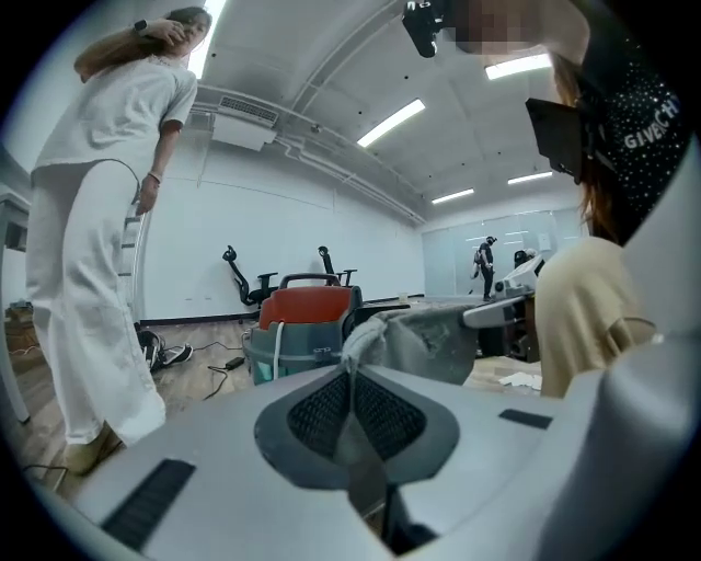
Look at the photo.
**From this vantage point, how far off is pixel x=393, y=217?**
545 centimeters

**Depth ordering question: pixel x=425, y=243 in front of pixel x=264, y=161 relative to the camera? Return a boolean.**
false

**Tell which is farther away: pixel x=417, y=217 or pixel x=326, y=213.**
pixel x=417, y=217

**Which is closer to where the photo was taken from, pixel x=436, y=215 or pixel x=221, y=336?**
pixel x=221, y=336

